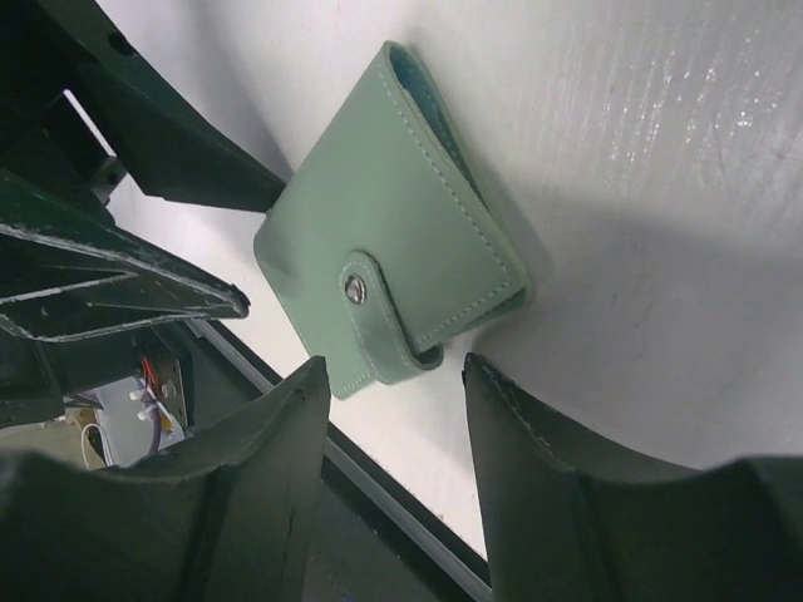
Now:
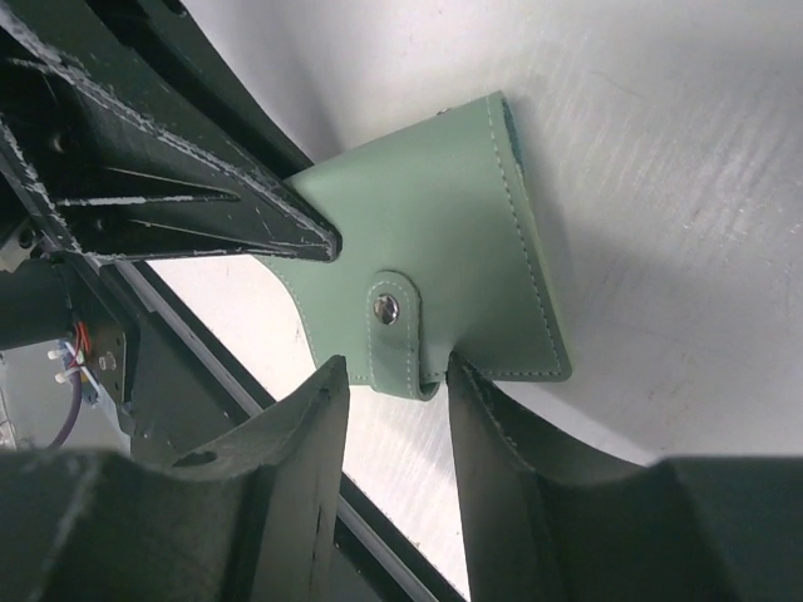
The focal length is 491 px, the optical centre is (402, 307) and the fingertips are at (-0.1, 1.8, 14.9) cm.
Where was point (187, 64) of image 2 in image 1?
[136, 93]
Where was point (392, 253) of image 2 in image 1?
[348, 234]
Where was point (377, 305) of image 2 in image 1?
[348, 287]
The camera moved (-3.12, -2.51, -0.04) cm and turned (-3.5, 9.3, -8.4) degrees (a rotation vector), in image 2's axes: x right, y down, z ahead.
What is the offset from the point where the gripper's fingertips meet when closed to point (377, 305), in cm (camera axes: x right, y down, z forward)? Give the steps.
Match in image 1: (348, 287)
Lens distortion: small
Without the rotation = (348, 287) rotated by (3.5, -9.3, 8.4) degrees = (271, 242)
Shift in x = 271 - 377 = -106 px
Pixels from centre = 271 - 402 = -131 px
Depth = (focal length * move right - pixels from centre * move ahead) / shift = (491 * (-3.12) - (-131) * (-0.04)) / (-106) = (-1531.92 - 5.24) / (-106) = -1537.16 / (-106) = 14.5 cm
Right of the camera = (x - centre x) * depth / focal length = (377 - 402) * 14.5 / 491 = -0.7 cm
Down from the camera = (y - centre y) * depth / focal length = (305 - 307) * 14.5 / 491 = -0.1 cm
From the fingertips = (right, down, depth) - fingertips = (-0.7, -0.1, 14.5) - (-0.1, 1.8, 14.9) = (-0.6, -1.9, -0.4) cm
Between the fingers? maybe
